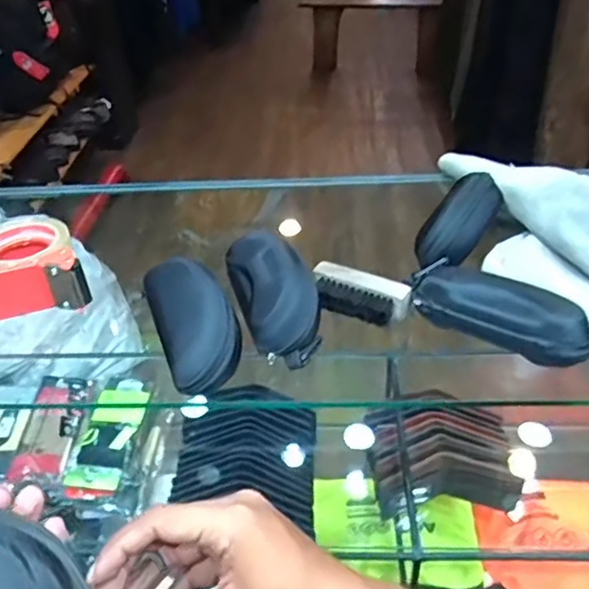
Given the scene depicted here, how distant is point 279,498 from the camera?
89.9 cm

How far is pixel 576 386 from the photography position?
5.200 ft

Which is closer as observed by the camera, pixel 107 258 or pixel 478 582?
pixel 478 582

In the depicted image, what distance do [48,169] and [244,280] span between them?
7.854ft

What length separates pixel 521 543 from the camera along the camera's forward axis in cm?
103.8

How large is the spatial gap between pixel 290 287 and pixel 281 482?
0.46 metres

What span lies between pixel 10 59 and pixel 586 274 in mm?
2340

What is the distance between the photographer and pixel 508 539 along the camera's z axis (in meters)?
1.04

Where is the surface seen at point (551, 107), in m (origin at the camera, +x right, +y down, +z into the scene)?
(1.066, -0.773, 2.584)

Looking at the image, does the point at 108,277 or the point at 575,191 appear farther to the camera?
the point at 108,277

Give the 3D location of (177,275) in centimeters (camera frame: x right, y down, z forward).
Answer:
(-11.0, -1.8, 57.3)

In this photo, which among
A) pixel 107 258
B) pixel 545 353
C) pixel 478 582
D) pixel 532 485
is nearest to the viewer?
pixel 545 353

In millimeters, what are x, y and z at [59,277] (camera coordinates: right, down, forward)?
(-234, -17, 603)

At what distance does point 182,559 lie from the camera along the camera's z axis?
35.2 centimetres

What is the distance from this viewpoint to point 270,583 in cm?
30.5

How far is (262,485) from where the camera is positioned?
2.977 feet

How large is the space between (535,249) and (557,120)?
2230 mm

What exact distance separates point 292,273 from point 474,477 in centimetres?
53.6

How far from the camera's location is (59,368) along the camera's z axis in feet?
3.57

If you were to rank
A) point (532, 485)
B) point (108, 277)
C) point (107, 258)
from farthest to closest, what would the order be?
1. point (107, 258)
2. point (108, 277)
3. point (532, 485)

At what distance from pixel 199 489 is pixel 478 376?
1.00 m

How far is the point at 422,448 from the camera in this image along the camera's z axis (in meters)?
0.95
